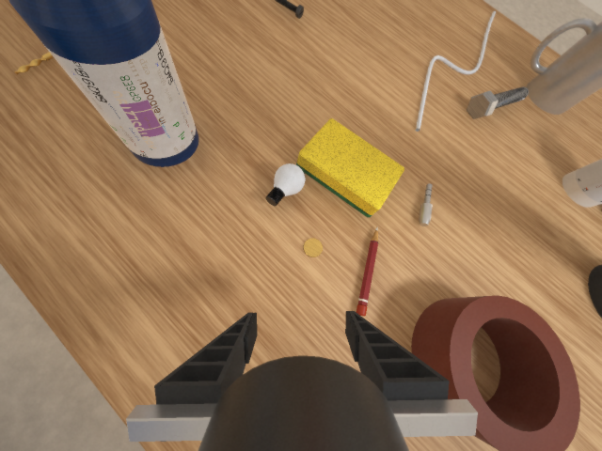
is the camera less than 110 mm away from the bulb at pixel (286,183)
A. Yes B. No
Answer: B. No
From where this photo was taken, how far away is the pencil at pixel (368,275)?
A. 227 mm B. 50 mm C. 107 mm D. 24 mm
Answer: A. 227 mm
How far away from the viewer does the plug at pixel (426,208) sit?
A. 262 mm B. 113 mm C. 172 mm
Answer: A. 262 mm
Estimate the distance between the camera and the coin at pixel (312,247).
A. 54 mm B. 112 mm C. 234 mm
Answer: C. 234 mm
